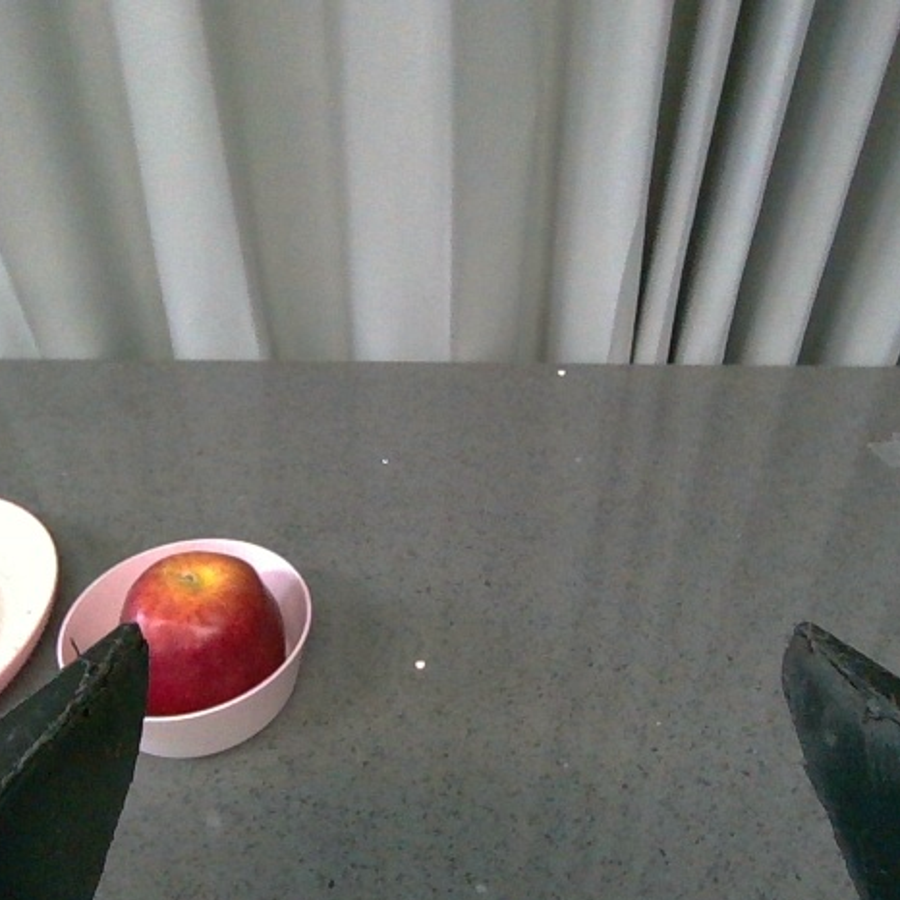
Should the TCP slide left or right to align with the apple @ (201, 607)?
Easy: left.

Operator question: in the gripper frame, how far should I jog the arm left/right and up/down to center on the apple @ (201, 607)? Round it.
Move the gripper 10 cm left and 15 cm down.

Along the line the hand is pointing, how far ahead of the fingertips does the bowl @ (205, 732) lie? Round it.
The bowl @ (205, 732): 16 cm.

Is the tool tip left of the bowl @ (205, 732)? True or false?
False.

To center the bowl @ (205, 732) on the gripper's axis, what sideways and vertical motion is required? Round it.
The in-plane displacement from the gripper axis to the bowl @ (205, 732) amounts to 10 cm left and 20 cm down.

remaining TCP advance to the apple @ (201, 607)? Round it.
19 cm from the fingertips.

